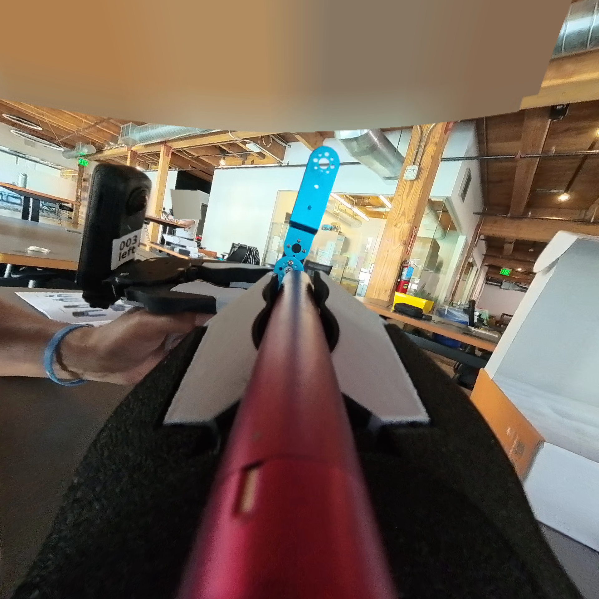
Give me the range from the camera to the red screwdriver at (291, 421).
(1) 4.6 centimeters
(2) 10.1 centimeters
1
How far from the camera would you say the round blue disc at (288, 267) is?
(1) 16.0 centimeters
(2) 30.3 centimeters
1
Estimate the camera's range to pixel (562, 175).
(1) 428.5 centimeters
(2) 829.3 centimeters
1
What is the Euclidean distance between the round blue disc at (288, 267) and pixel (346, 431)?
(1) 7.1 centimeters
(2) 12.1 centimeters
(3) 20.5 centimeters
2
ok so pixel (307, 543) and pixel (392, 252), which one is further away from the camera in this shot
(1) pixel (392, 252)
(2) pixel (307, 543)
1
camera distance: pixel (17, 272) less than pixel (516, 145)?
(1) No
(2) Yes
2
